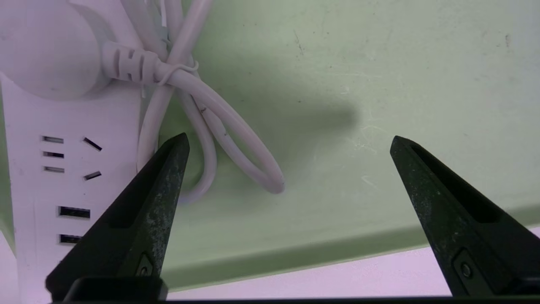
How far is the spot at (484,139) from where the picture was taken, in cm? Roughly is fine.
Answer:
16
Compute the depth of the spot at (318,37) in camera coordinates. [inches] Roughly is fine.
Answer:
5
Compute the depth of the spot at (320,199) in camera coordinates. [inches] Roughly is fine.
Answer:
6
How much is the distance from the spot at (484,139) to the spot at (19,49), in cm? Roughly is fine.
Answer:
22
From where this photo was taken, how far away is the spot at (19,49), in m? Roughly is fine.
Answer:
0.08
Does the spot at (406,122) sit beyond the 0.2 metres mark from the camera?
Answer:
no
